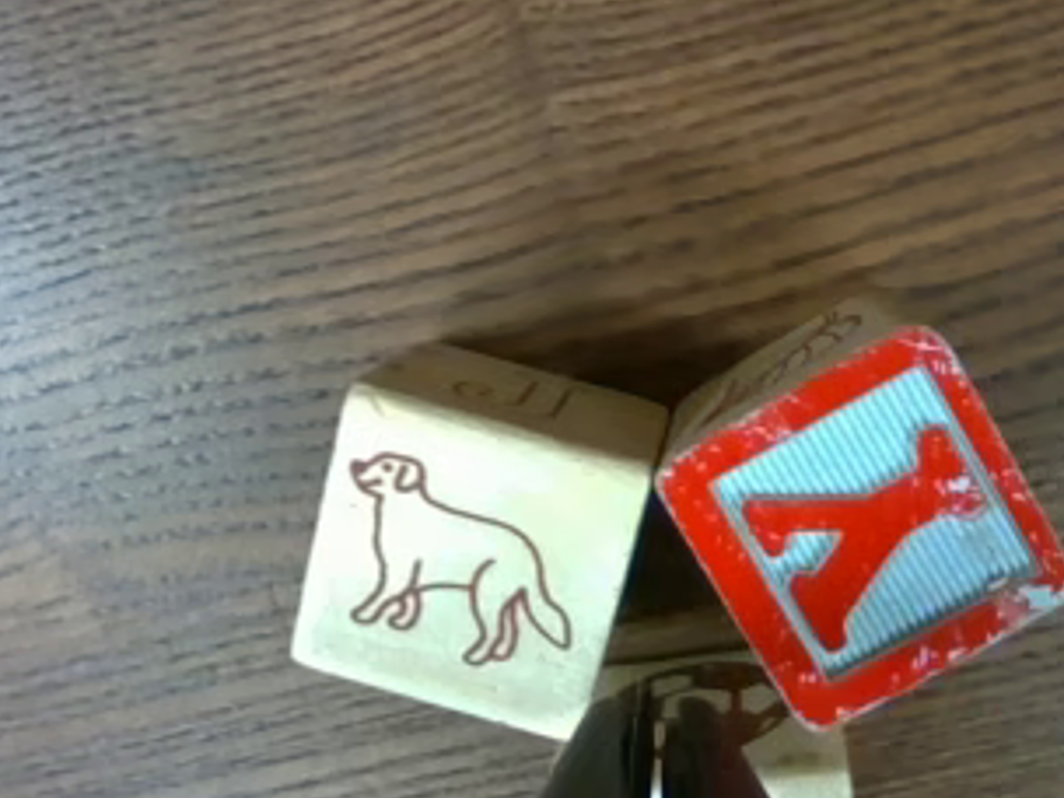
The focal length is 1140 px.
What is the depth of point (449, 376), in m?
0.121
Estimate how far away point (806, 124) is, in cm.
12.9
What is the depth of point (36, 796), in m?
0.149
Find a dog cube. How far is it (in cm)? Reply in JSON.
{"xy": [463, 554], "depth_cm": 10.8}
